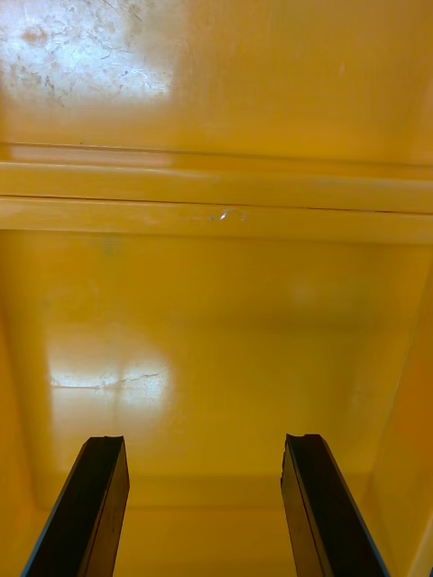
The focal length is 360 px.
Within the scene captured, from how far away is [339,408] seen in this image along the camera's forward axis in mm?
288

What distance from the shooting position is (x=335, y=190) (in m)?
0.160

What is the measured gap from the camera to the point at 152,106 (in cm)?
20.3

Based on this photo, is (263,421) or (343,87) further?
(263,421)

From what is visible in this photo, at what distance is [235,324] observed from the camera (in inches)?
10.09

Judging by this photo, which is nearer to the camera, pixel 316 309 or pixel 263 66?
pixel 263 66

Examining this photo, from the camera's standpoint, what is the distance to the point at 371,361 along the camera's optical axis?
273 millimetres

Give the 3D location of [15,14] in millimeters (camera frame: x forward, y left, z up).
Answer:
(185, 101, 140)

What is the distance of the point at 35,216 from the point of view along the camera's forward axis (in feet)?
0.522

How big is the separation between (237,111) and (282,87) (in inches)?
1.13

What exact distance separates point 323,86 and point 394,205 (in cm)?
8.9

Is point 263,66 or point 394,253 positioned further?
point 394,253

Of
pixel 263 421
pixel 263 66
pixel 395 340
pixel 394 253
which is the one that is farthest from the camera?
pixel 263 421

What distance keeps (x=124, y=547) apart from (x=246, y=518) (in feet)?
0.359

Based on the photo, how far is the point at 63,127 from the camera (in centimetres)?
20.5

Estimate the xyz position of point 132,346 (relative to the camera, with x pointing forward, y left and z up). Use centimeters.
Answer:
(26.0, 5.6, -4.9)

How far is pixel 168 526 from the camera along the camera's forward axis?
31.2 centimetres

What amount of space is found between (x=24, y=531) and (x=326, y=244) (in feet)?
1.123

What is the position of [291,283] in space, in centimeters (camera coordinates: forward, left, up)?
(24.6, -5.8, -0.3)

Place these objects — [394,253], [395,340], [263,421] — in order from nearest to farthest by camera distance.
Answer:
[394,253], [395,340], [263,421]

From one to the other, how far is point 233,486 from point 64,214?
280 mm

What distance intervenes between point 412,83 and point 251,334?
0.187 meters

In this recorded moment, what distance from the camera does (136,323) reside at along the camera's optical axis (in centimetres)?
25.3
